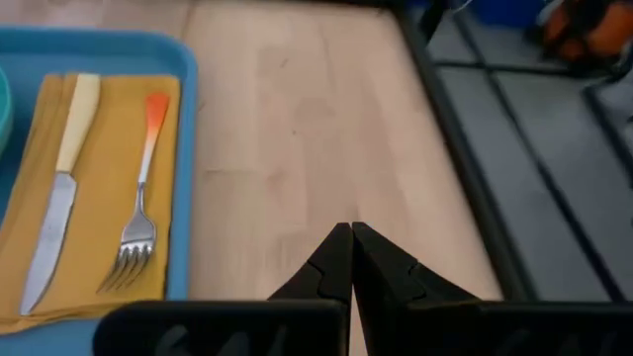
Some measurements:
estimated depth of pixel (583, 147) (centimeters): 164.9
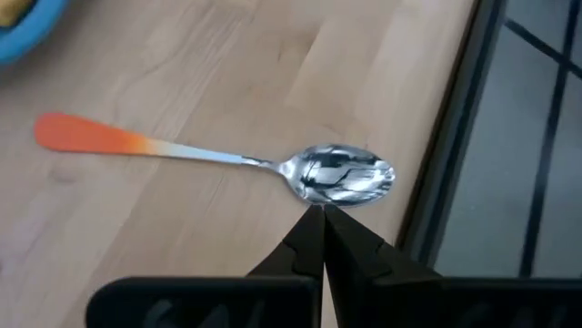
estimated depth of pixel (164, 38) (centimeters): 18.6
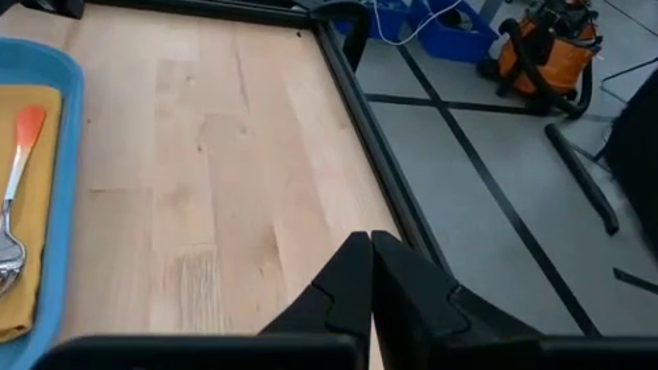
estimated depth of pixel (206, 155) (centimeters): 38.8
